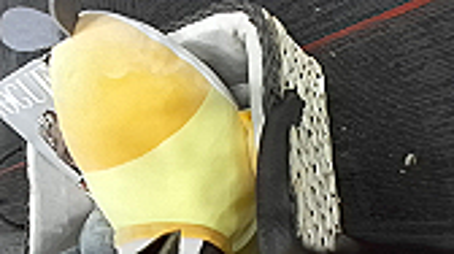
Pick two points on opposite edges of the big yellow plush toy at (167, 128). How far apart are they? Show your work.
True span: about 11.8 cm
Edges: (86, 169), (226, 99)
Span in pixels = sqrt((226 - 86)^2 + (169 - 99)^2) = 157 px
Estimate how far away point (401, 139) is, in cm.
25.3
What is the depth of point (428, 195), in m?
0.240
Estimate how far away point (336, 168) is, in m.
0.285
